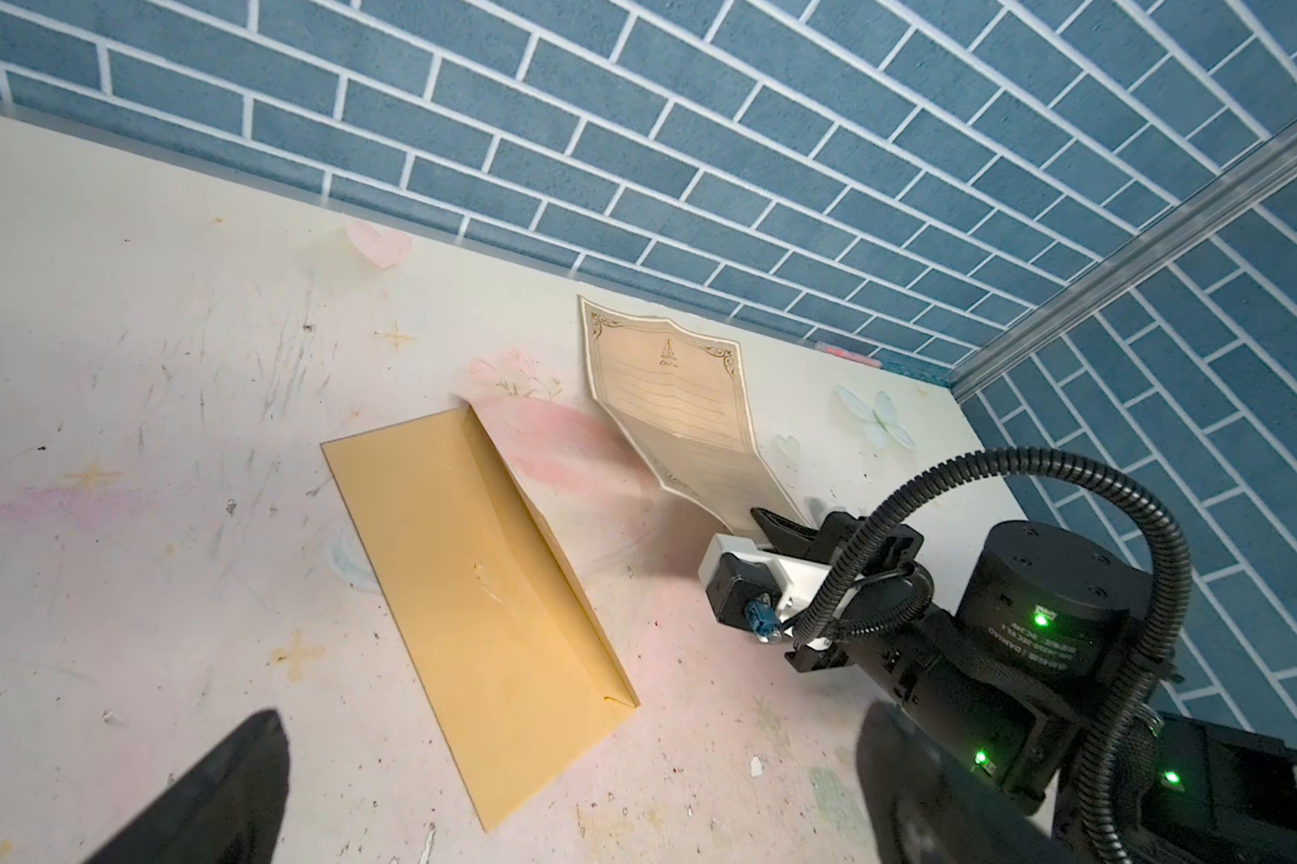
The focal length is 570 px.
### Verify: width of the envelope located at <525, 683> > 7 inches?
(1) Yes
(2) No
2

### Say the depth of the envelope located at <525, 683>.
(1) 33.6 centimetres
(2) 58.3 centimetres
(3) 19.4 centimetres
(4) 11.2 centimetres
1

